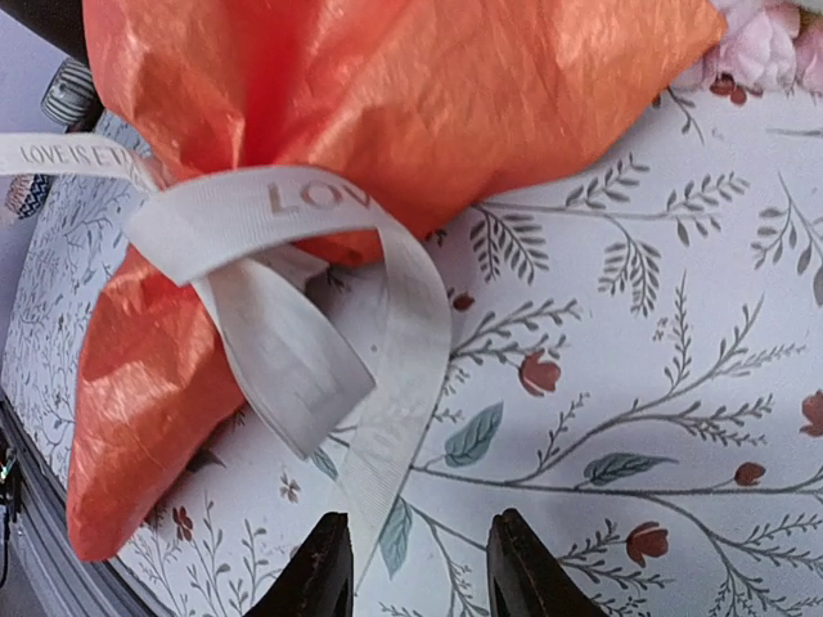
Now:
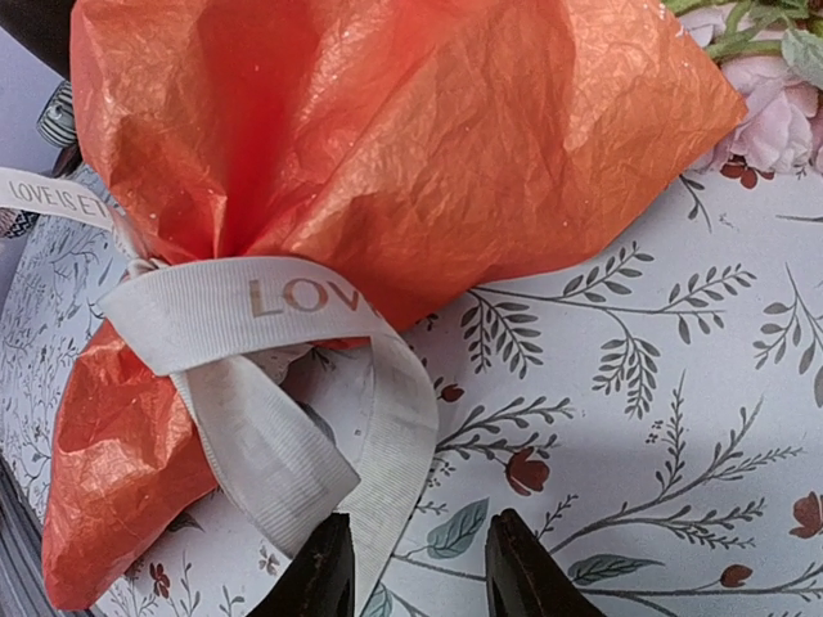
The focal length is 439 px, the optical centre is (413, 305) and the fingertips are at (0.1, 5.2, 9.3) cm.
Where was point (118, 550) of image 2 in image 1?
[142, 483]
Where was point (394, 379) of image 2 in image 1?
[407, 289]
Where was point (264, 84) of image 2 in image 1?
[276, 19]
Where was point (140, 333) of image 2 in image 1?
[164, 245]
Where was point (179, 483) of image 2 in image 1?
[201, 402]
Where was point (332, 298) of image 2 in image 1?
[346, 198]
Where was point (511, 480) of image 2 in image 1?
[524, 382]
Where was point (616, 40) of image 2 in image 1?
out of view
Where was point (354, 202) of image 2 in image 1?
[364, 114]
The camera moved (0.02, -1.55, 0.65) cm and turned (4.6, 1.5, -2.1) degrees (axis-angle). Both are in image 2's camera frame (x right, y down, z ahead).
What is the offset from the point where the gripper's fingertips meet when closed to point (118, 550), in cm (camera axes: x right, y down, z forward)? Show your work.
Match in image 1: (142, 483)
Lens distortion: too large to triangulate
Depth by eye ≈ 11.0 cm
Right of the camera ≈ -10.1 cm
Down from the camera ≈ 8.4 cm
Offset = (right, down, depth) - fingertips = (-10.1, 8.4, 11.0) - (0.1, 5.2, 9.3) = (-10.2, 3.2, 1.7) cm
If I closed now, would that point be between the fingertips? no
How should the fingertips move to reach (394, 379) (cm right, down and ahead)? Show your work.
Match in image 1: (407, 289)
Lens distortion: small
Without the rotation = (407, 289) rotated by (-4.6, -1.5, 2.1) degrees = (395, 324)
Shift in y = 324 - 379 = -55 px
Pixels from centre = 324 - 305 = 19 px
Depth = (focal length × move down - pixels from centre × move ahead) / shift = (439 × (-1.55) - 19 × 0.65) / (-55) = (-680.45 - 12.35) / (-55) = -692.8 / (-55) = 12.6 cm
Right of the camera = (x - centre x) × depth / focal length = (394 - 413) × 12.6 / 439 = -0.5 cm
Down from the camera = (y - centre y) × depth / focal length = (379 - 305) × 12.6 / 439 = 2.1 cm
Offset = (right, down, depth) - fingertips = (-0.5, 2.1, 12.6) - (0.1, 5.2, 9.3) = (-0.6, -3.1, 3.3) cm
If I closed now, would that point be between the fingertips? no
